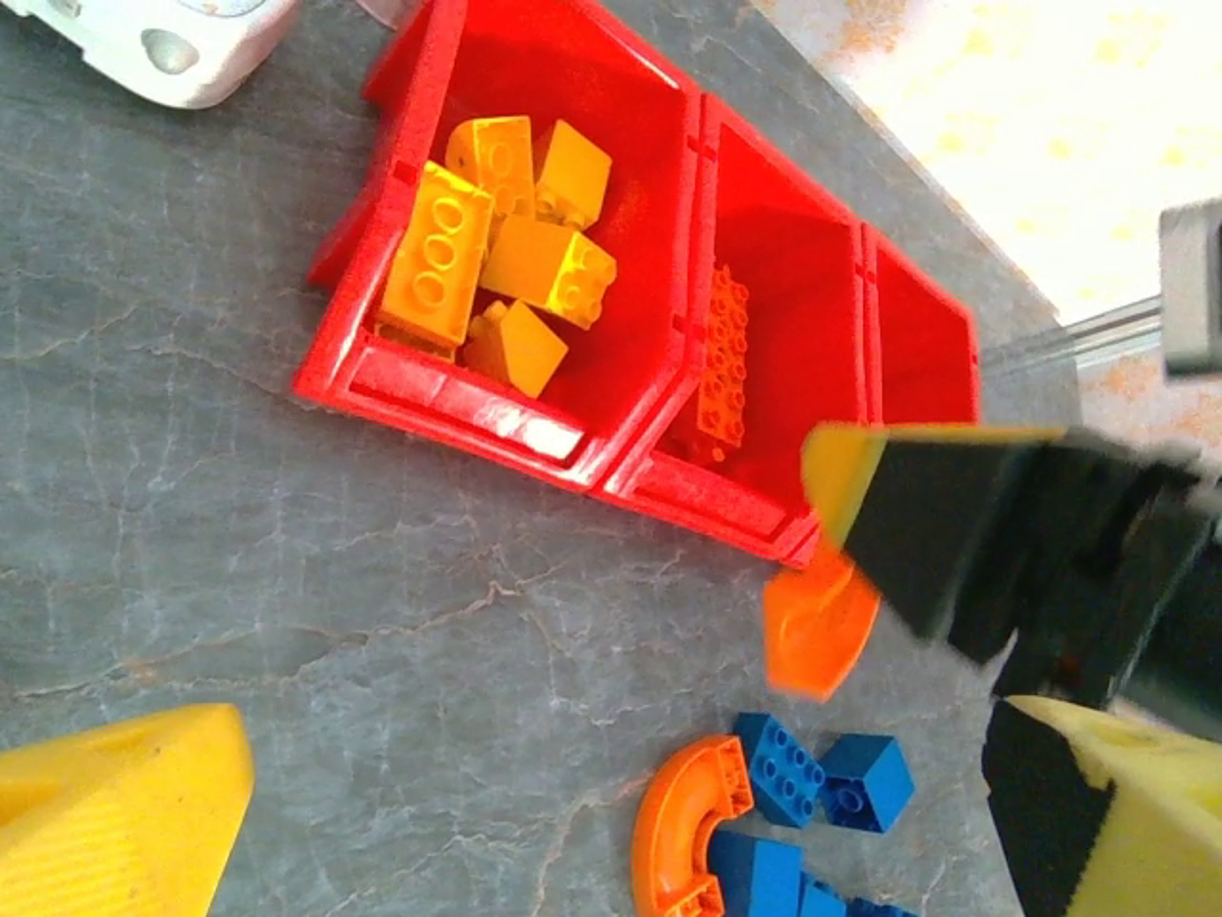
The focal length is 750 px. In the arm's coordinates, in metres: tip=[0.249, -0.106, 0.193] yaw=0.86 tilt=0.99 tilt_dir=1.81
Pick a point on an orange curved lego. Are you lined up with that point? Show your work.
Orange curved lego: pixel (821, 621)
Where the gripper would land if lowered straight down: (215, 711)
Offset right in the image ≈ 0.141 m
Offset up in the image ≈ 0.026 m
Image right, in the arm's axes = (cos(yaw), sin(yaw)) = (cos(0.86), sin(0.86)) = (0.652, 0.758)
Image up, in the arm's axes = (-sin(yaw), cos(yaw)) = (-0.758, 0.652)
Move = offset right · image right + offset up · image up = 0.141 · (0.652, 0.758) + 0.026 · (-0.758, 0.652) = (0.072, 0.124) m
Goal = tip + move = (0.249, -0.106) + (0.072, 0.124) = (0.321, 0.018) m
Distance to move = √(0.072² + 0.124²) = 0.143 m
Lined up (within 0.02 m)? 0.143 ≥ 0.02, so no
